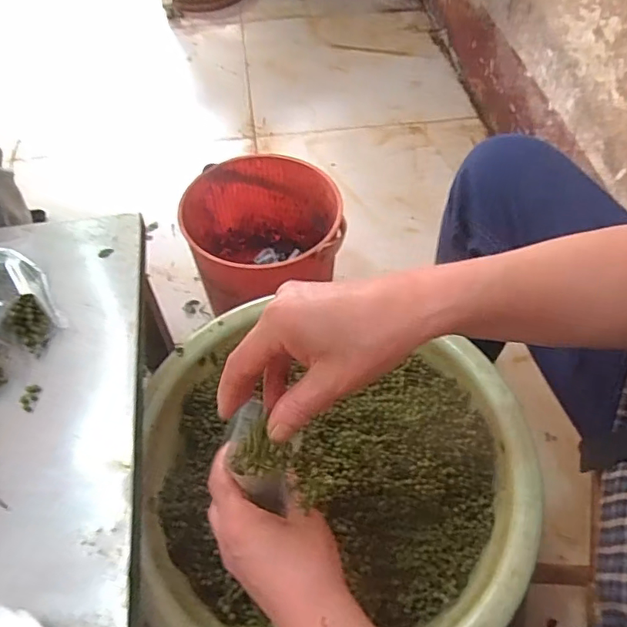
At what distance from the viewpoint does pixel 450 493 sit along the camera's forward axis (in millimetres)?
509

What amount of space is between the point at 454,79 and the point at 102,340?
4.730 feet

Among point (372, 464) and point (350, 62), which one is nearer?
point (372, 464)

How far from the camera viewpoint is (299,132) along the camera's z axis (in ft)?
4.51

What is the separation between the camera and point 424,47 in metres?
1.67

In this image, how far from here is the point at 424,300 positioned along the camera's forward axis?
0.30 m

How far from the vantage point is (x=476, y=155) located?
574mm

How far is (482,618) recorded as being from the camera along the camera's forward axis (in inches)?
16.17

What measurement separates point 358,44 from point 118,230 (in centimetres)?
142.7

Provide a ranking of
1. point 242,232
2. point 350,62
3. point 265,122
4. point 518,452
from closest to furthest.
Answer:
1. point 518,452
2. point 242,232
3. point 265,122
4. point 350,62

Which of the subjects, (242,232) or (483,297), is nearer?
(483,297)

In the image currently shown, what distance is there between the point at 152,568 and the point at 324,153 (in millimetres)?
1100

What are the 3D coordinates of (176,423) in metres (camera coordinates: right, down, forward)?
(-0.141, 0.113, 0.542)

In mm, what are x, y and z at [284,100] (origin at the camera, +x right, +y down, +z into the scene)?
(-80, -592, 1466)

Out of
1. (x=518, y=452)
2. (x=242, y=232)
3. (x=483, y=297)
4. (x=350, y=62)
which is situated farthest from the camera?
(x=350, y=62)

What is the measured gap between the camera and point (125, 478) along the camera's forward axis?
15.77 inches

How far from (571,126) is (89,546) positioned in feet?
3.57

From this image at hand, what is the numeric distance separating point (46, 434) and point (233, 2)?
1816 millimetres

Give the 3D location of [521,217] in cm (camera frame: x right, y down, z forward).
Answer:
(21.6, -10.0, 54.8)

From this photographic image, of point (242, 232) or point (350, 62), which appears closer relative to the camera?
point (242, 232)

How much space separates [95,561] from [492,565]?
0.33m

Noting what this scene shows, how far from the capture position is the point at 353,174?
128.0cm

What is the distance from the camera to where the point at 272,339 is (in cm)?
30.1
